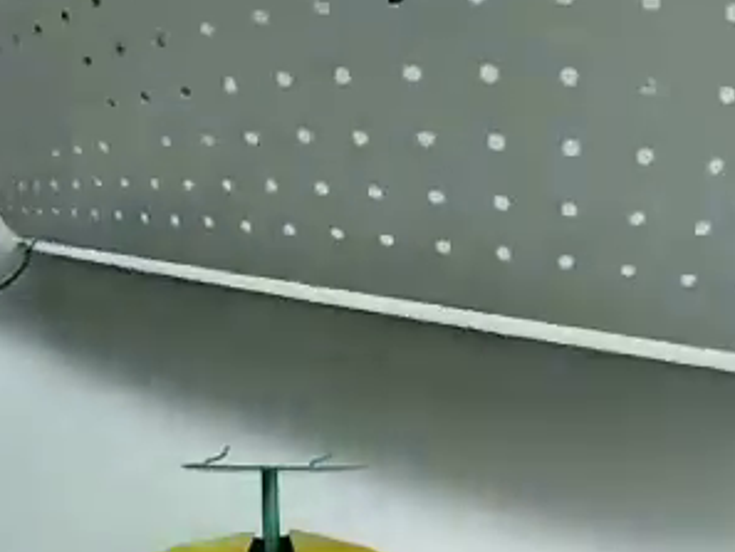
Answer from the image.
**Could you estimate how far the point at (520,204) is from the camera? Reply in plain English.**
I'd estimate 19.3 centimetres.

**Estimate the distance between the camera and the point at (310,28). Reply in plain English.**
Somewhere near 16.6 centimetres.

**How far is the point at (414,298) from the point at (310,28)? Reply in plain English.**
About 13.8 centimetres, straight-line.

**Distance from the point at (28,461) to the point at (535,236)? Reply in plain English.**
Close to 29.6 centimetres.

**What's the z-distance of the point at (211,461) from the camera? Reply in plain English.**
Around 23.0 centimetres.

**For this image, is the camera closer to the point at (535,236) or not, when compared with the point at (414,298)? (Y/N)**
Y

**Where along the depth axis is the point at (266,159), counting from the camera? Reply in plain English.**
Around 22.2 centimetres.

